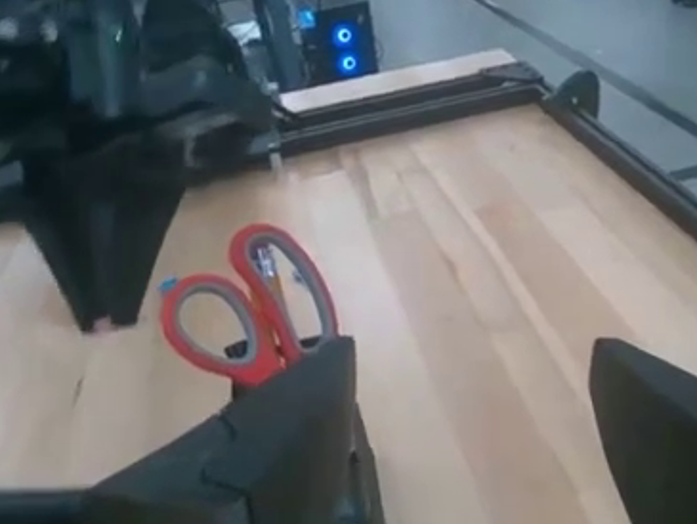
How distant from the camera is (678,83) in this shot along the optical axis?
2432 mm

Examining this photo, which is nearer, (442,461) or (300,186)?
(442,461)

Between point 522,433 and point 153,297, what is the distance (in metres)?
0.320

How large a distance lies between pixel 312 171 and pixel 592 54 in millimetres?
2610

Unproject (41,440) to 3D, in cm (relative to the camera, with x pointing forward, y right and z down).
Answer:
(42.4, -19.5, 11.5)

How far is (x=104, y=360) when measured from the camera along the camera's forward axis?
0.476 metres

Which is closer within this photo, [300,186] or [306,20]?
[300,186]

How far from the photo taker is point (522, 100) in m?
0.693

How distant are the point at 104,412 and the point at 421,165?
0.360m

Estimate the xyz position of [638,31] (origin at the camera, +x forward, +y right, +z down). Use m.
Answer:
(2.943, 1.437, -1.142)

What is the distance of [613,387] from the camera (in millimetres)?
93

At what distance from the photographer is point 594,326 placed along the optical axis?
405mm

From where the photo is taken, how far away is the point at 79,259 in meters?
0.278

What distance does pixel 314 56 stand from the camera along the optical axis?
266.6 cm

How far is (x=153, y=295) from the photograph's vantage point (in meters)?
0.529

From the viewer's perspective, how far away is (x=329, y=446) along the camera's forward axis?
0.278 feet

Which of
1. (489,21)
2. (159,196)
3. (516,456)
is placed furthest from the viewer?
(489,21)

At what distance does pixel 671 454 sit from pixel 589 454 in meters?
0.283

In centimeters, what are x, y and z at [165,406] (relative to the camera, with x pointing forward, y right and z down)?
(42.5, -11.8, 9.5)

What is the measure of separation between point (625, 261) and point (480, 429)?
188 mm

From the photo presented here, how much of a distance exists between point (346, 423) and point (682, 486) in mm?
47

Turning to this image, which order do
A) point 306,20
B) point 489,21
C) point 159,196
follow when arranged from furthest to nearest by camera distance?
1. point 489,21
2. point 306,20
3. point 159,196

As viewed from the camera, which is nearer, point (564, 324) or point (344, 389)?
point (344, 389)
